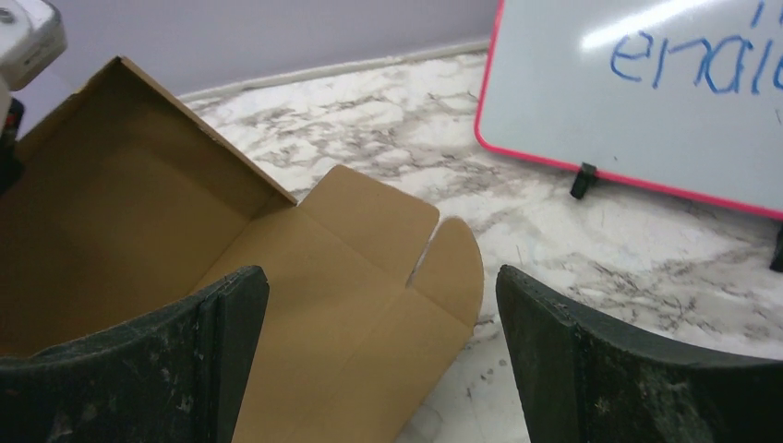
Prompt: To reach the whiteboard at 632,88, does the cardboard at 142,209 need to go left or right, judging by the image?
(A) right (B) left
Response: A

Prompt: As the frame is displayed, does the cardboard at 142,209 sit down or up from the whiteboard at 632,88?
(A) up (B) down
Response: B

